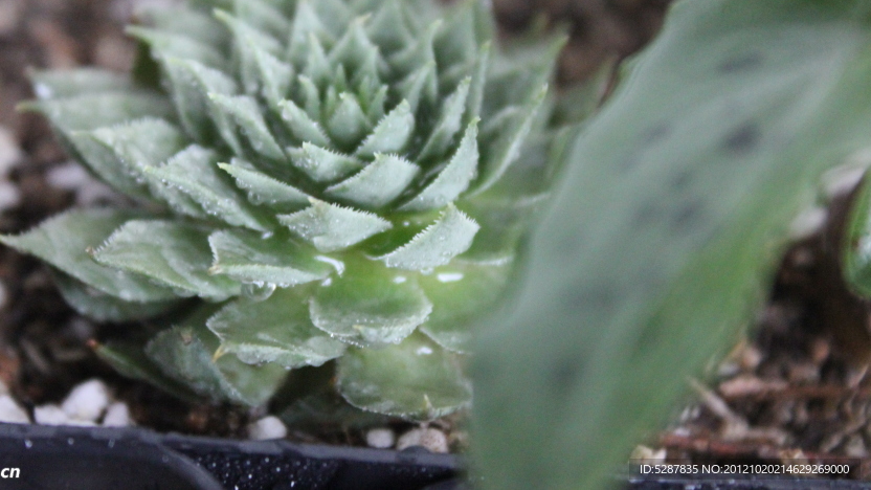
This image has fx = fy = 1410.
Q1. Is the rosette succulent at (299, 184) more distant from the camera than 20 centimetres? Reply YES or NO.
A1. NO

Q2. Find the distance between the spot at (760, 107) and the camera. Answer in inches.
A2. 3.3 inches

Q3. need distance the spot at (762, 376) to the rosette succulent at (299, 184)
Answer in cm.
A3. 4.7 centimetres

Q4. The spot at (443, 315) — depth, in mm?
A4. 114 millimetres

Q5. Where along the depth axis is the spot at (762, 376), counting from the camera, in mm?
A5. 127 millimetres

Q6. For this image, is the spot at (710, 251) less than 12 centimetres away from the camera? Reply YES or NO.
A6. YES

